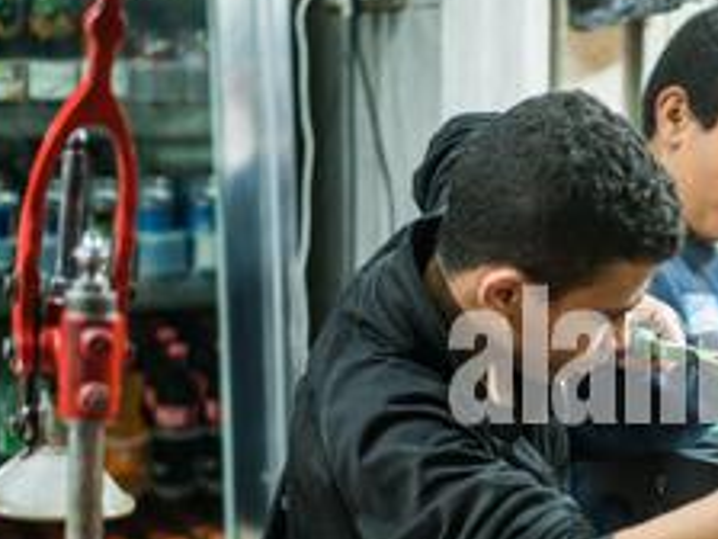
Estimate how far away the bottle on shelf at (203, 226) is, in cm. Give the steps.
Edges: (201, 179), (205, 275)
Physical size ≈ 19.2 cm
Size in pixels = √((205 - 201)² + (275 - 179)²) = 96 px
Focal length ≈ 1880 px
Depth = focal length × physical size / size in pixels = 1880 × 19.2 / 96 = 376.0 cm
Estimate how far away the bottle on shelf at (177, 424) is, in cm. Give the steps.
Edges: (173, 330), (173, 498)
Physical size ≈ 34.7 cm
Size in pixels = 498 - 330 = 168 px
Depth = focal length × physical size / size in pixels = 1880 × 34.7 / 168 = 388.3 cm
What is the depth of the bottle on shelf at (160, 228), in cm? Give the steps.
Edges: (163, 175), (163, 280)
Physical size ≈ 20.8 cm
Size in pixels = 280 - 175 = 105 px
Depth = focal length × physical size / size in pixels = 1880 × 20.8 / 105 = 372.4 cm
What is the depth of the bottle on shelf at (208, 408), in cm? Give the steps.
Edges: (204, 344), (212, 495)
Physical size ≈ 31.6 cm
Size in pixels = √((212 - 204)² + (495 - 344)²) = 151 px
Depth = focal length × physical size / size in pixels = 1880 × 31.6 / 151 = 393.4 cm
